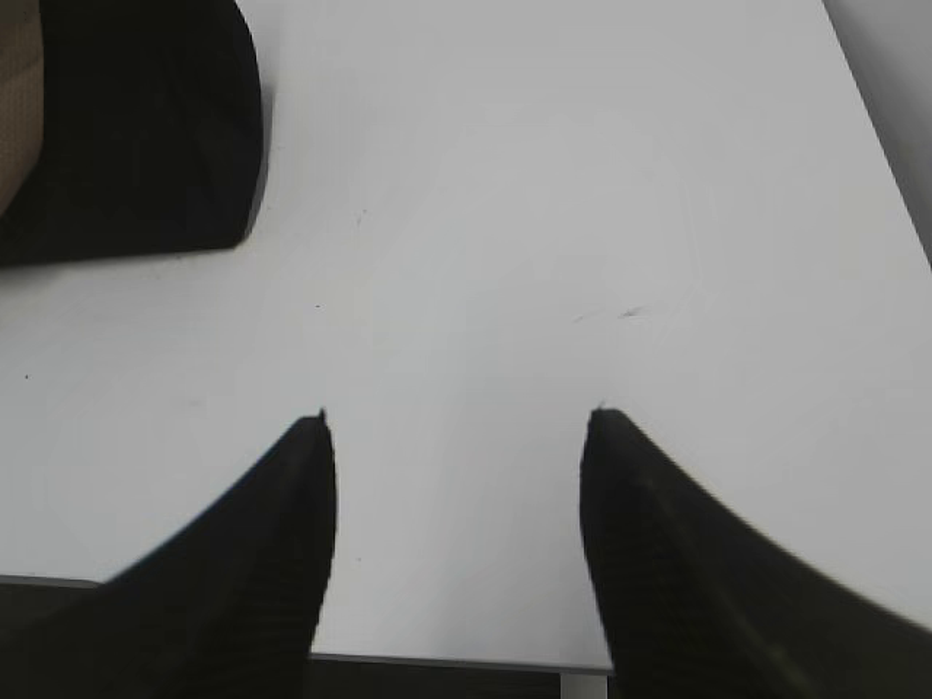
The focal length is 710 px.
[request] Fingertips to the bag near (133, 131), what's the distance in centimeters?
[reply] 31.1cm.
